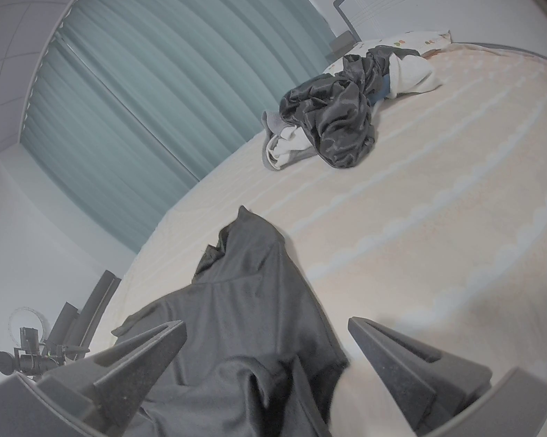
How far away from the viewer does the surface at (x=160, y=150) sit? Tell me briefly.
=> Somewhere near 1425 mm.
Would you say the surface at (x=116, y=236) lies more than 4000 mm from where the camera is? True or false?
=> False
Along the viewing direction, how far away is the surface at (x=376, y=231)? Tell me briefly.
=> About 158 mm from the camera.
